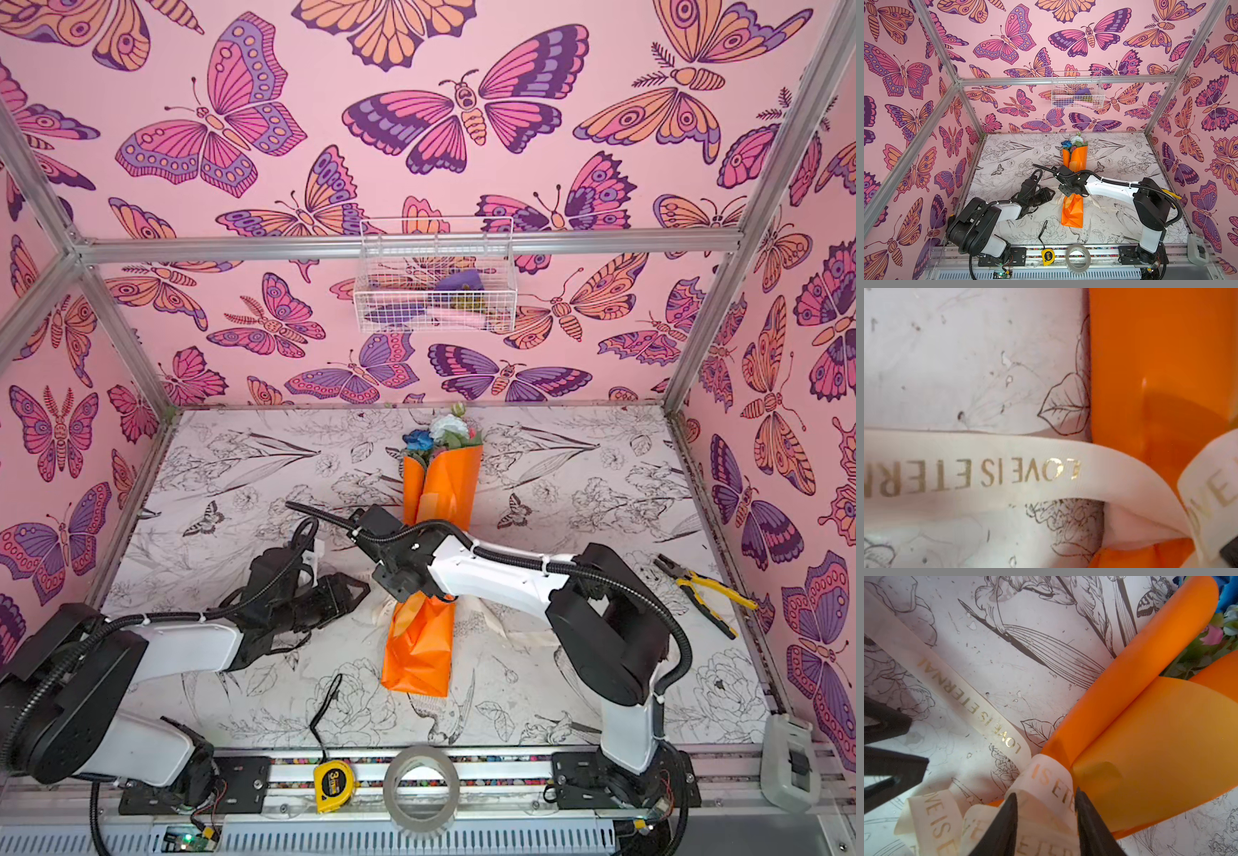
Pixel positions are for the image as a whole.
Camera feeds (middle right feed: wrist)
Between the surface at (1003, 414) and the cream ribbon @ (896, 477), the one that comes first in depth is the cream ribbon @ (896, 477).
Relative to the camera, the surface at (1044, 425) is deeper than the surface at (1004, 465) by 0.02 m.
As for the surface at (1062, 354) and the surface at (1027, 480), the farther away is the surface at (1062, 354).
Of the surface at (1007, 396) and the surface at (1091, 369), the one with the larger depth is the surface at (1091, 369).
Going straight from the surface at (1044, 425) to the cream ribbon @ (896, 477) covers 0.07 m.
